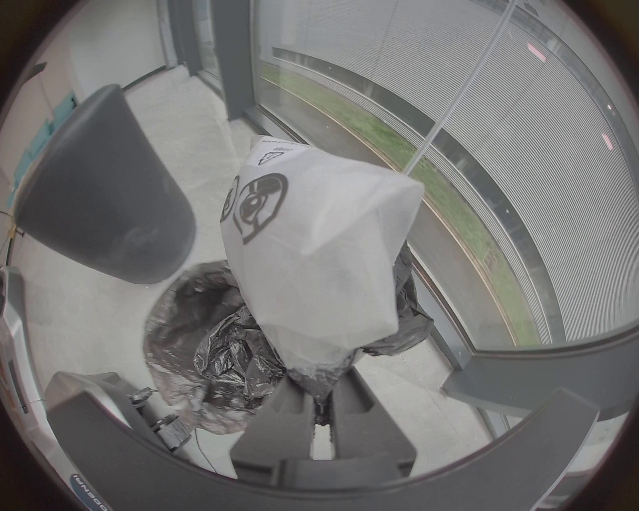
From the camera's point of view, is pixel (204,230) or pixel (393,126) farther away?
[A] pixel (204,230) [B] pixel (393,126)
A
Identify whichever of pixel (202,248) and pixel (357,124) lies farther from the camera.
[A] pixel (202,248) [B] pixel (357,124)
A
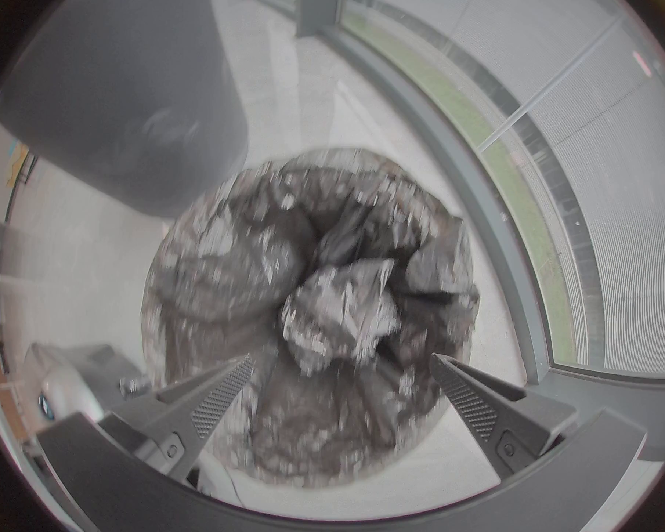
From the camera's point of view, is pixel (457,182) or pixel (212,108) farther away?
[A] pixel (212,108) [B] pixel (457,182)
B
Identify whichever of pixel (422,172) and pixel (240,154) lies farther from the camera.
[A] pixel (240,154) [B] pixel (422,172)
B
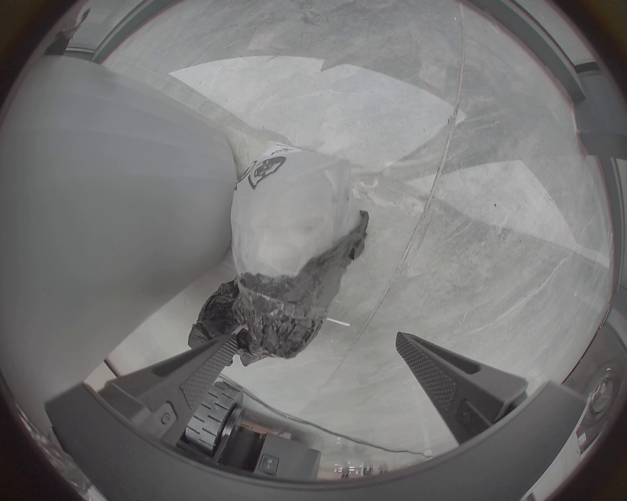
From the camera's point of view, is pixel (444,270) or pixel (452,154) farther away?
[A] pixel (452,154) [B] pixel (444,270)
B
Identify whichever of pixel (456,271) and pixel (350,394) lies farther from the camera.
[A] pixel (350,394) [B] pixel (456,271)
A
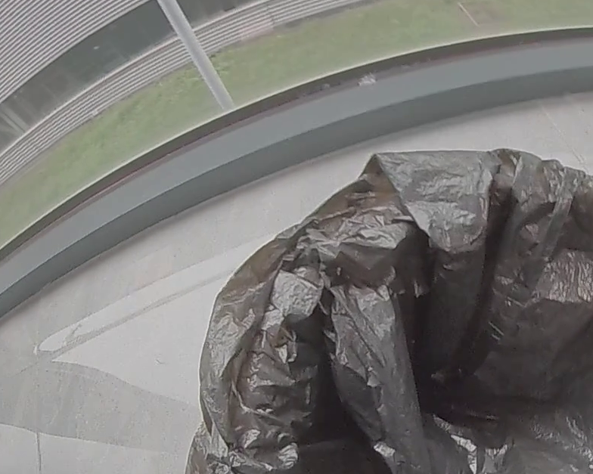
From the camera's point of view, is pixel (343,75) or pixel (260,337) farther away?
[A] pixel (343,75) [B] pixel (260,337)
A
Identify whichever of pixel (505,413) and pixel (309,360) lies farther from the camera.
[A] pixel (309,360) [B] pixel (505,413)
B
